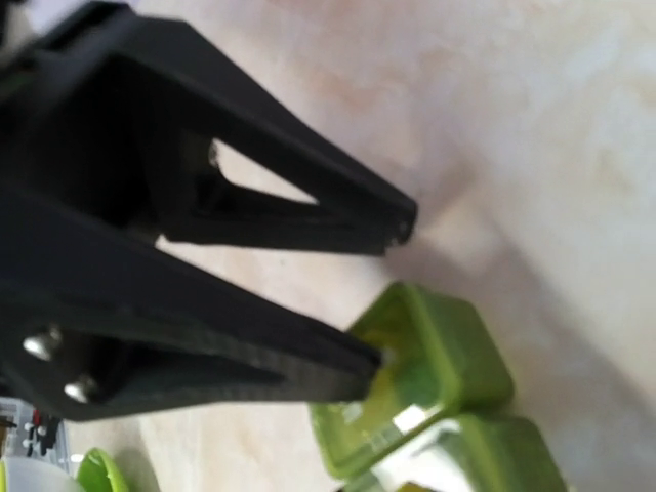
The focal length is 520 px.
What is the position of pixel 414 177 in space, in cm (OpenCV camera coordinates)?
(2.5, -1.9, 14.0)

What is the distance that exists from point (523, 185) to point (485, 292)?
26mm

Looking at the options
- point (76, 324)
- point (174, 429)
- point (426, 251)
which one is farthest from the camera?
point (174, 429)

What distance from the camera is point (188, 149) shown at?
13.0cm

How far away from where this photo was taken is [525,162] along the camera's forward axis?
0.368 feet

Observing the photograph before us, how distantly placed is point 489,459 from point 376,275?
2.84 inches

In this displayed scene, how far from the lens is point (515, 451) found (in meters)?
0.082

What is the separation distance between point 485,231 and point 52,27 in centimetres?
11.8

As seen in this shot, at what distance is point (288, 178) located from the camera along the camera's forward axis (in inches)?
4.78

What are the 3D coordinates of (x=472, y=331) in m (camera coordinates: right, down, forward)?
(0.030, 0.017, 0.102)

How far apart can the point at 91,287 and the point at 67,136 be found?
1.63 inches

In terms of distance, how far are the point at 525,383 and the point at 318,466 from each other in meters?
0.073

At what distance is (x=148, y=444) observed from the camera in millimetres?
264

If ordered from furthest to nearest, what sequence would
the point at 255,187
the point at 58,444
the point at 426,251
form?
the point at 58,444, the point at 255,187, the point at 426,251

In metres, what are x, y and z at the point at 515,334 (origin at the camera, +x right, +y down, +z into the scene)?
(0.041, 0.019, 0.106)

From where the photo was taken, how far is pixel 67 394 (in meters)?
0.106

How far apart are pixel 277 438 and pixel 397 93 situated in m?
0.117

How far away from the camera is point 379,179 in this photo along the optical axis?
118 millimetres

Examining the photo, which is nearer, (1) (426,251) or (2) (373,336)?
(2) (373,336)

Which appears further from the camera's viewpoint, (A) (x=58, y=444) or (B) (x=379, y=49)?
(A) (x=58, y=444)

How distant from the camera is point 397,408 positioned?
3.72 inches

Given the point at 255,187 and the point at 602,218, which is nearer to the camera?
the point at 602,218

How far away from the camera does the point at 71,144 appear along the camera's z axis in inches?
4.13
